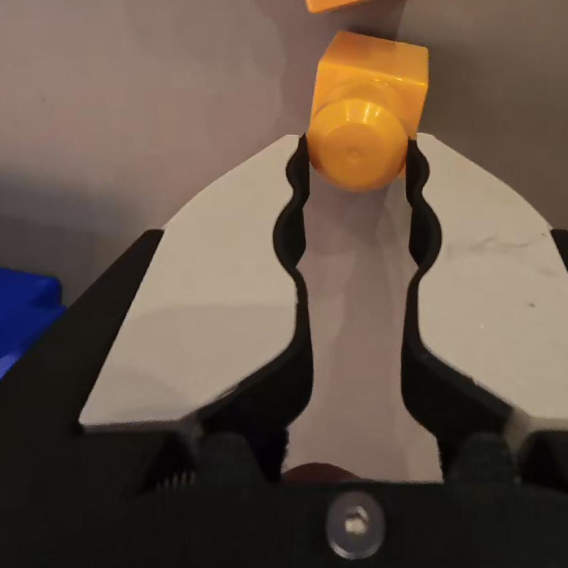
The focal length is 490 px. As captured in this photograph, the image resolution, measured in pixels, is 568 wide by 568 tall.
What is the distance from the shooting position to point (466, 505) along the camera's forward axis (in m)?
0.054

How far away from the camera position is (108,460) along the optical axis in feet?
0.221

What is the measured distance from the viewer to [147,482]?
0.066 metres

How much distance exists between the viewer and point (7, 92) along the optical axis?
0.632ft

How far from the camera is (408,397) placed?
0.079 metres

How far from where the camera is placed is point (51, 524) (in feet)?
0.208

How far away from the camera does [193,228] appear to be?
0.317 feet

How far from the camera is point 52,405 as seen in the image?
0.073 meters

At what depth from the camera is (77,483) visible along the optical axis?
6.6cm
